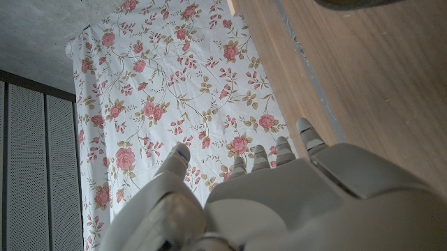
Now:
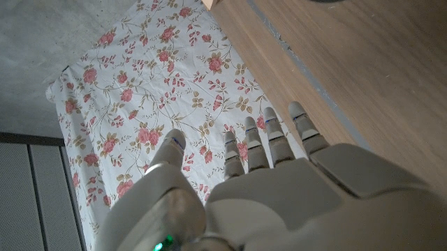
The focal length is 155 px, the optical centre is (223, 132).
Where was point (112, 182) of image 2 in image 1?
[113, 146]
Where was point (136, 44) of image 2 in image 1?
[157, 17]
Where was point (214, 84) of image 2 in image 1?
[225, 72]
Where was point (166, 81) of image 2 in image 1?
[179, 59]
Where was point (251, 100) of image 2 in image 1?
[258, 96]
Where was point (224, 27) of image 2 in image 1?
[246, 16]
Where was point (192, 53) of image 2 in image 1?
[209, 36]
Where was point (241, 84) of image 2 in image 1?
[252, 78]
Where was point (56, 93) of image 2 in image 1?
[74, 50]
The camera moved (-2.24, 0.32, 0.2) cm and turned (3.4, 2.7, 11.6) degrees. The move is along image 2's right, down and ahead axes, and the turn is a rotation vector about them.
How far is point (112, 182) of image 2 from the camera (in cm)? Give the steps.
In image 1: (113, 146)
Lens distortion: small
With the camera's turn undone = (113, 146) rotated by (-3.4, -2.7, -11.6) degrees = (107, 180)
Shift in x = 107 - 112 = -5 px, too small to triangulate
Depth ≈ 57.6 cm
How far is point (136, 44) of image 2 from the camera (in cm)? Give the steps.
In image 1: (157, 17)
Lens distortion: small, but non-square pixels can throw off triangulation
Depth ≈ 72.2 cm
